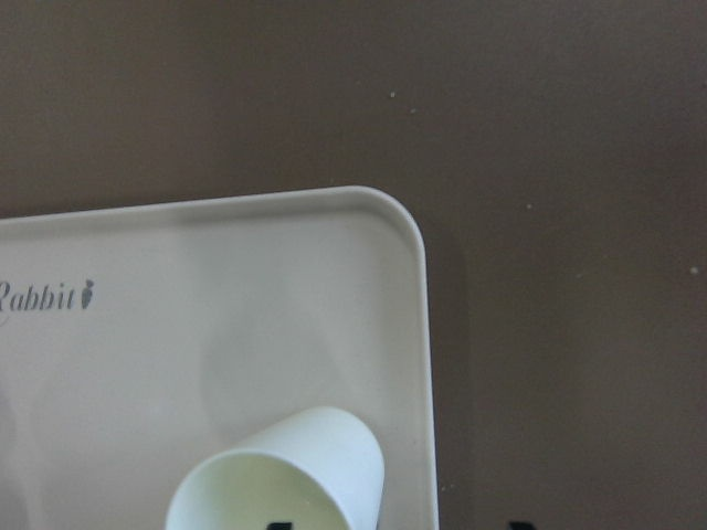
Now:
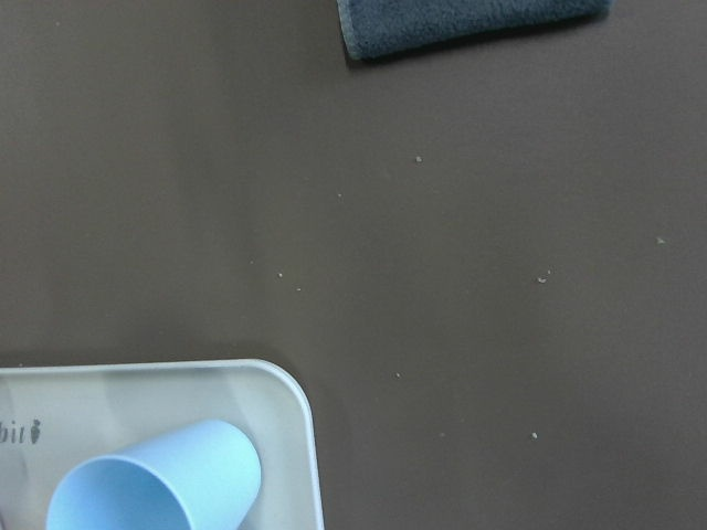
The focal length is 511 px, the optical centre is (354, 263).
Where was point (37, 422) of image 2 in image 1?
[89, 283]
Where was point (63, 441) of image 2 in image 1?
[119, 303]
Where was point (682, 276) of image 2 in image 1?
out of view
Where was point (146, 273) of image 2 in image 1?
[230, 105]
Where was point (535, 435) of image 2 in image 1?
[693, 271]
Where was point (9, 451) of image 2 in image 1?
[55, 319]
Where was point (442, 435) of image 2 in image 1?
[578, 276]
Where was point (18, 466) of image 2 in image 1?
[63, 336]
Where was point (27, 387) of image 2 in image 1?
[81, 242]
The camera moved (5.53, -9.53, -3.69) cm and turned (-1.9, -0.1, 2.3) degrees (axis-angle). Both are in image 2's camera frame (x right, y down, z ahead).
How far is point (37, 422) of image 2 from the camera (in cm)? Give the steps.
Same point in image 1: (89, 283)
Lens distortion: small
Corrected for the turn = (89, 283) rotated by (1.9, 0.1, -2.3) degrees = (91, 277)
Shift in y = 277 − 422 = -145 px
Pixels from centre = 277 − 263 = 14 px
Depth = (focal length × move down − pixels from centre × move ahead) ÷ shift = (511 × (-9.53) − 14 × (-3.69)) ÷ (-145) = (-4869.83 − (-51.66)) ÷ (-145) = -4818.17 ÷ (-145) = 33.2 cm
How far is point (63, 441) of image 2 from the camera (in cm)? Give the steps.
Same point in image 1: (119, 303)
Lens distortion: small
Corrected for the turn = (119, 303) rotated by (1.9, 0.1, -2.3) degrees = (122, 295)
Shift in y = 295 − 441 = -146 px
Pixels from centre = 295 − 263 = 32 px
Depth = (focal length × move down − pixels from centre × move ahead) ÷ shift = (511 × (-9.53) − 32 × (-3.69)) ÷ (-146) = (-4869.83 − (-118.08)) ÷ (-146) = -4751.75 ÷ (-146) = 32.5 cm
